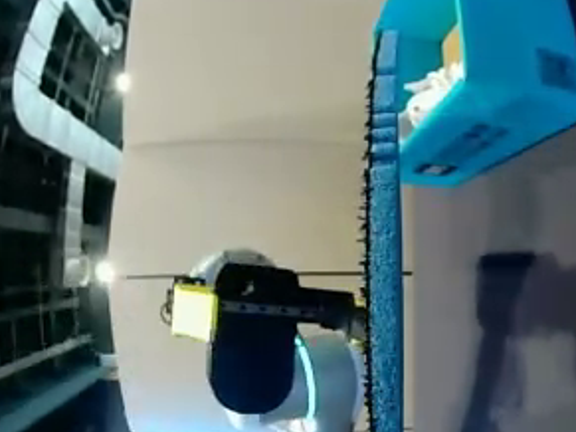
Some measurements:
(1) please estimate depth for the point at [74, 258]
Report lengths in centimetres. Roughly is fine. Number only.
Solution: 591
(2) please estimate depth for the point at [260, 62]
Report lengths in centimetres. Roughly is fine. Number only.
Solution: 192
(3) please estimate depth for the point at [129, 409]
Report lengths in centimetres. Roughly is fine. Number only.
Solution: 184
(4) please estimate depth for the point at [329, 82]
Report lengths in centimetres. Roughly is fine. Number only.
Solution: 193
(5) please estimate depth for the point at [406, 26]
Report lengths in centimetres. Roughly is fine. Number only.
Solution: 68
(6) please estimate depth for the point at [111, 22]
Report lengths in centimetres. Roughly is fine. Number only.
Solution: 594
